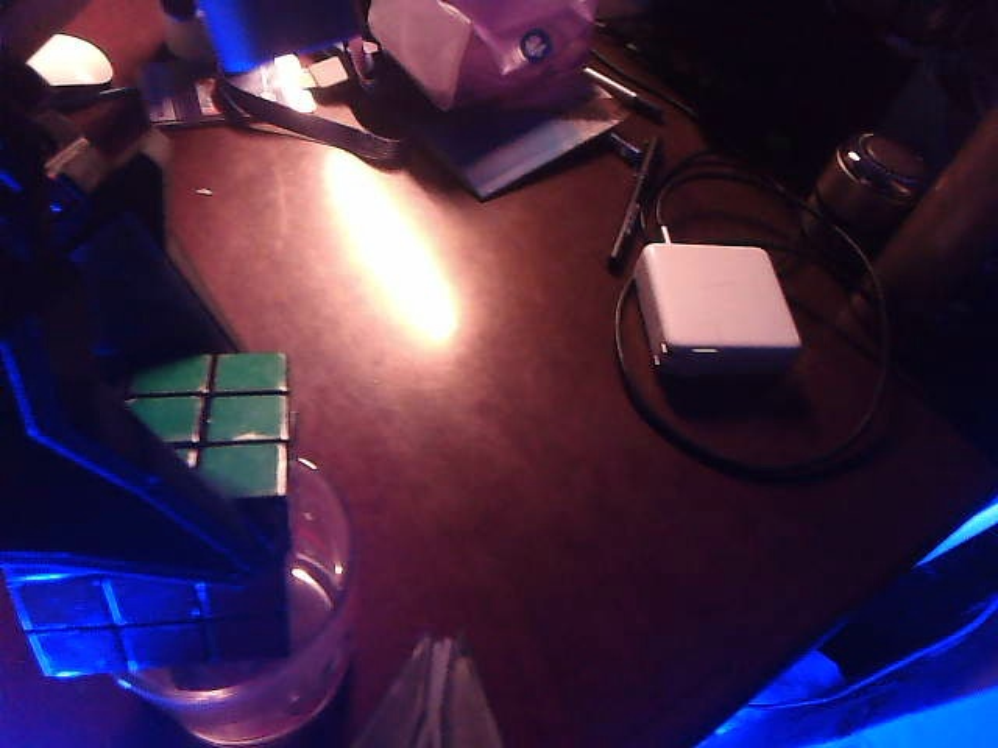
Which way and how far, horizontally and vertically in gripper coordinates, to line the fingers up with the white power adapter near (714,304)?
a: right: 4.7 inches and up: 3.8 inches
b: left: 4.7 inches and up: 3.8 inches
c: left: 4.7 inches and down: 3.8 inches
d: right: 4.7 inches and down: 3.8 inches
d

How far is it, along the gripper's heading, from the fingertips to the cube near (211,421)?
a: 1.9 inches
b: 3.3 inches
b

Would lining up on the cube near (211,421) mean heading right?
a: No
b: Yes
a

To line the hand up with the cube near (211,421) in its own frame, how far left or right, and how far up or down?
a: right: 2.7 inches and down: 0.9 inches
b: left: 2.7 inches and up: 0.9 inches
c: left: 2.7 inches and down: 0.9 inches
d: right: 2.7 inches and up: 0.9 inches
c

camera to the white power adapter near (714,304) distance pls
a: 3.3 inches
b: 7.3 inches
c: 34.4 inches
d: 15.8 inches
d

